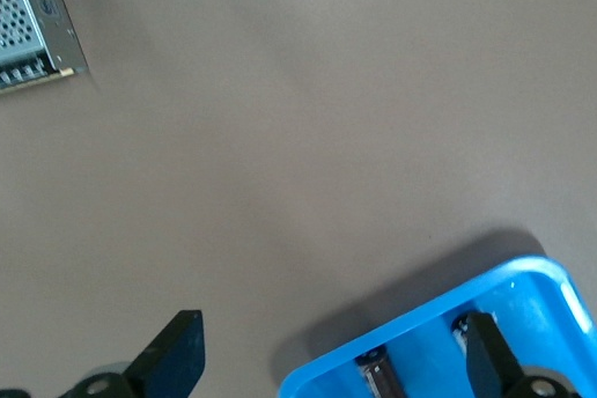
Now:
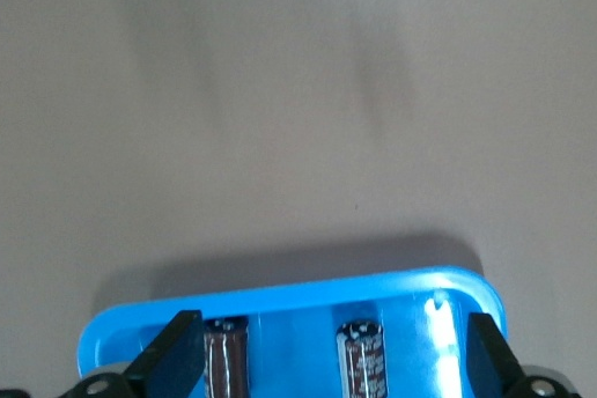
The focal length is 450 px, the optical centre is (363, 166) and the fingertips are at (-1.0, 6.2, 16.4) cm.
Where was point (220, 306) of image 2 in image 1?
[364, 345]
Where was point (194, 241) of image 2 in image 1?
[324, 304]
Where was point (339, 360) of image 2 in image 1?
[462, 350]
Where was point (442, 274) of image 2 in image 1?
[515, 265]
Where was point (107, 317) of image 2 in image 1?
[289, 381]
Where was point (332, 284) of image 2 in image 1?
[436, 300]
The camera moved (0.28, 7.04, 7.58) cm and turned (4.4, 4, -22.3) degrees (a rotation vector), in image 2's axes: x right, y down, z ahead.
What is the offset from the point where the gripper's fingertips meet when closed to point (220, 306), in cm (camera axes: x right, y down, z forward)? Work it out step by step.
In image 1: (364, 345)
Lens distortion: small
Without the rotation = (364, 345) rotated by (-4.4, -4, 22.3) degrees = (255, 367)
Shift in y = 367 - 306 = 61 px
Pixels from centre = 367 - 166 = 201 px
Depth = (focal length × move down - pixels from centre × move ahead) / shift = (450 × 7.04 - 201 × 7.58) / 61 = (3168 - 1523.58) / 61 = 1644.42 / 61 = 27.0 cm
Right of the camera = (x - centre x) × depth / focal length = (220 - 363) × 27.0 / 450 = -8.6 cm
Down from the camera = (y - centre y) × depth / focal length = (306 - 166) × 27.0 / 450 = 8.4 cm
From the fingertips = (right, down, depth) - fingertips = (-8.6, 8.4, 27.0) - (-1.0, 6.2, 16.4) = (-7.6, 2.2, 10.6) cm
Between the fingers? no
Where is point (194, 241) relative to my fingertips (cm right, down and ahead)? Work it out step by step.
In image 1: (324, 304)
Lens distortion: small
Without the rotation = (324, 304) rotated by (-4.4, -4, 22.3) degrees = (233, 311)
Shift in y = 311 - 241 = 70 px
Pixels from centre = 311 - 166 = 145 px
Depth = (focal length × move down - pixels from centre × move ahead) / shift = (450 × 7.04 - 145 × 7.58) / 70 = (3168 - 1099.1) / 70 = 2068.9 / 70 = 29.6 cm
Right of the camera = (x - centre x) × depth / focal length = (194 - 363) × 29.6 / 450 = -11.1 cm
Down from the camera = (y - centre y) × depth / focal length = (241 - 166) × 29.6 / 450 = 4.9 cm
From the fingertips = (right, down, depth) - fingertips = (-11.1, 4.9, 29.6) - (-1.0, 6.2, 16.4) = (-10.1, -1.3, 13.2) cm
Between the fingers? no
